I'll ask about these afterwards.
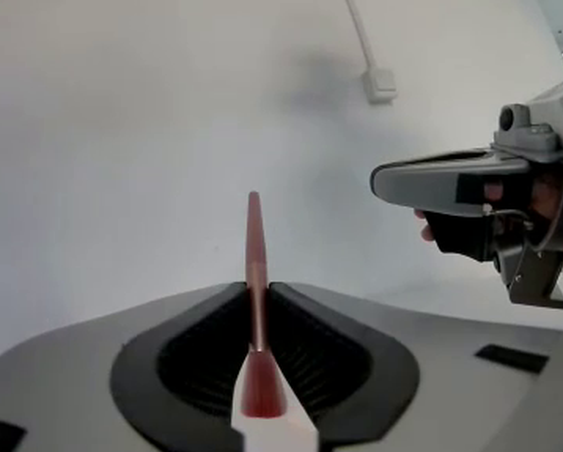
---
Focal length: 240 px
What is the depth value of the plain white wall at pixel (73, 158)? 45.9 cm.
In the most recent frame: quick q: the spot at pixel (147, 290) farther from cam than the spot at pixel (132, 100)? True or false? True.
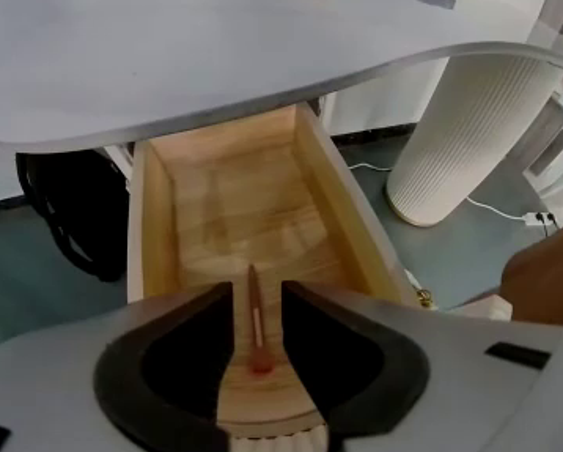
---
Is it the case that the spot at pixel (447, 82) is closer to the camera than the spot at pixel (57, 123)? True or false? False.
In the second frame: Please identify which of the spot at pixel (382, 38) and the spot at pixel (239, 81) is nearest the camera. The spot at pixel (239, 81).
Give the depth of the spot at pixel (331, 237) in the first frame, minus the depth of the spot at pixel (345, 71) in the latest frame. 51.6 cm.
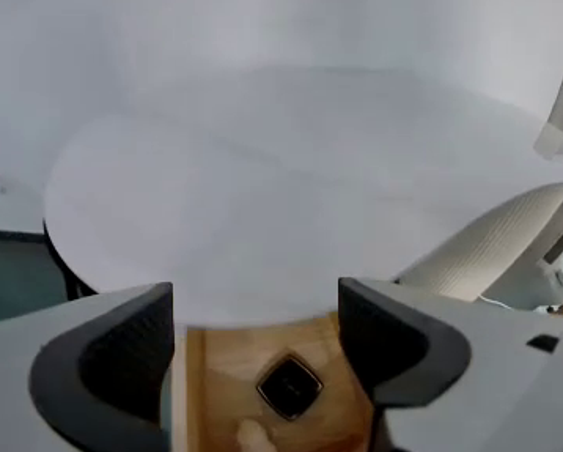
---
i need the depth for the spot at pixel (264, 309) 15.6 cm.
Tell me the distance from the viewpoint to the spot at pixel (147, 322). 7.0 cm.
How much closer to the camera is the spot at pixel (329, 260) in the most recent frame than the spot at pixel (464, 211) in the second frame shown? 67.7 cm.
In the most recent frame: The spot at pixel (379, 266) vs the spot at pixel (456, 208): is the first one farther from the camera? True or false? False.
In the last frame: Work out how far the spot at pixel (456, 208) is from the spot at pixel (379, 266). 12.1 cm.
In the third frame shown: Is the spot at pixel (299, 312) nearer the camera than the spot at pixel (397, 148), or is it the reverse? The spot at pixel (299, 312).
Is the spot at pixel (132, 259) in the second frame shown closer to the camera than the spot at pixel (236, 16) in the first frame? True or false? True.
